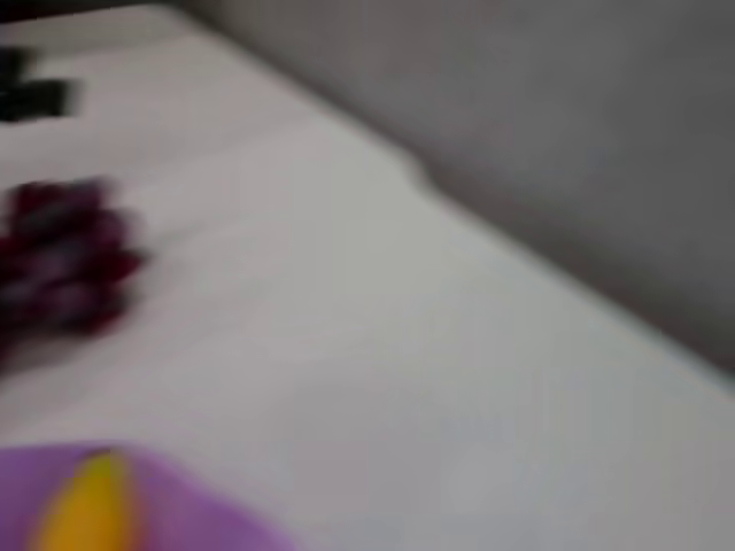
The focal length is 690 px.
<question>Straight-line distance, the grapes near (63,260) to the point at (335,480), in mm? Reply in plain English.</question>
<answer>Around 187mm, point to point.</answer>
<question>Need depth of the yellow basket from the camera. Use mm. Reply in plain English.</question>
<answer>I can't spot any yellow basket.</answer>
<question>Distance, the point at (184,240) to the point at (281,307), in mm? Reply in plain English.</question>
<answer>Around 93mm, point to point.</answer>
